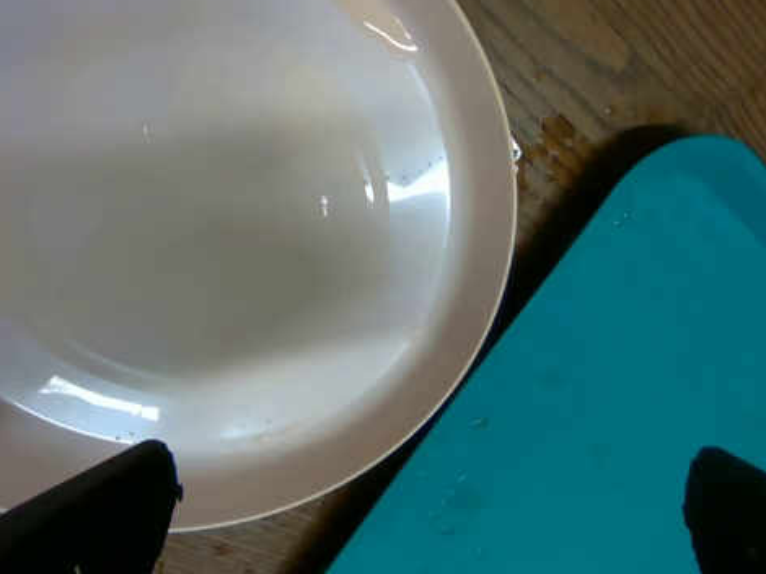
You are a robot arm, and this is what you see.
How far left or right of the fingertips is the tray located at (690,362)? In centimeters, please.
To line the gripper up with the tray located at (690,362), it needs to move 12.4 centimeters to the right.
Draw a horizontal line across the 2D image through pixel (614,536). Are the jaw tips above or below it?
The jaw tips appear above pixel (614,536) in the 2D image.
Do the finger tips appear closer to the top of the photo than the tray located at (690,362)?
No.
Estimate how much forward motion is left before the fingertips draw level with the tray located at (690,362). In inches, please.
The forward offset of the tray located at (690,362) from the gripper's fingertips along the gripper's pointing direction is 5.5 inches.
